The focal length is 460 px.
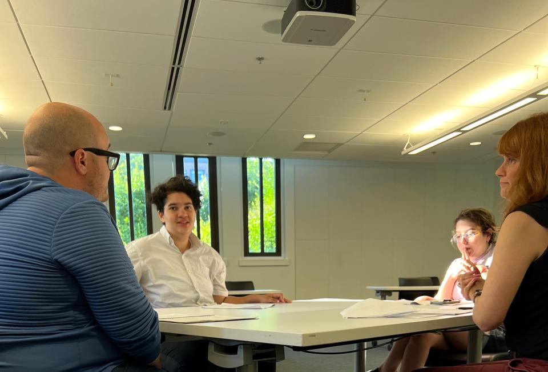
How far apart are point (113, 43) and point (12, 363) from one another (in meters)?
3.01

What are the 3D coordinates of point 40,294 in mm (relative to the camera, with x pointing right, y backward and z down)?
(-623, -1226, 290)

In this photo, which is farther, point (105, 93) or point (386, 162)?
point (386, 162)

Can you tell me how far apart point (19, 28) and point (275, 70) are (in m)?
2.08

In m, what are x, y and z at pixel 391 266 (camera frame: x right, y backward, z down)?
(2.50, -9.77, 1.71)

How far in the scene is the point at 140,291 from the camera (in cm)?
139

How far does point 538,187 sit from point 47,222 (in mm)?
1483

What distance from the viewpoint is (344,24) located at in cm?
296

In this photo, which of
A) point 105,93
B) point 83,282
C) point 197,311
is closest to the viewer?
point 83,282

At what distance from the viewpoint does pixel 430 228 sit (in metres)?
10.0

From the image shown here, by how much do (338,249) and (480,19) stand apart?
6.65 meters

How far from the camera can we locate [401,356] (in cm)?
248

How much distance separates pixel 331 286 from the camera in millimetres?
9406

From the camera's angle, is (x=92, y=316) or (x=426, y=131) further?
(x=426, y=131)

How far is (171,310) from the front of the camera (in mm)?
2127

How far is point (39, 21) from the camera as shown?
3311 mm

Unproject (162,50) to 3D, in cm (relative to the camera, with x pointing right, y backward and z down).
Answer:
(-92, -378, -112)

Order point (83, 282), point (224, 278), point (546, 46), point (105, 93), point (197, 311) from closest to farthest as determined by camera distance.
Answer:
point (83, 282), point (197, 311), point (224, 278), point (546, 46), point (105, 93)

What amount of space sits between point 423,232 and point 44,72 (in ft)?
26.6

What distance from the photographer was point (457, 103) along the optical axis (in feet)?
17.8

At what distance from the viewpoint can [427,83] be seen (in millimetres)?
4703

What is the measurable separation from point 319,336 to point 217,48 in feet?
9.83

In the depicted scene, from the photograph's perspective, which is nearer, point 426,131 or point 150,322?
point 150,322
